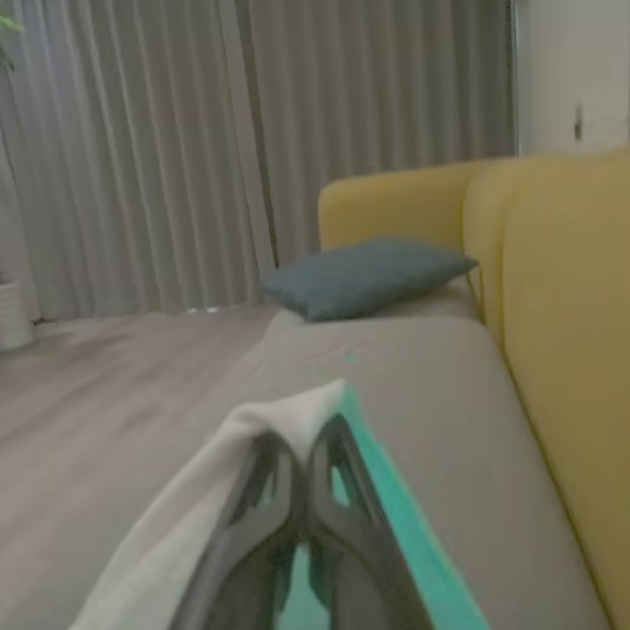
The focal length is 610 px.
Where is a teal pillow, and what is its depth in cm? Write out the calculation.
Position in the image: (348, 281)
Edges: (278, 302), (460, 252)
Apparent size = √((460 − 278)² + (302 − 252)²) = 189 px
Physical size ≈ 49.6 cm
Distance = focal length × physical size / apparent size = 610 × 49.6 / 189 = 160.1 cm
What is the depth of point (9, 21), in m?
3.134
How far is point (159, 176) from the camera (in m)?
3.677
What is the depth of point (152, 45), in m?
3.436
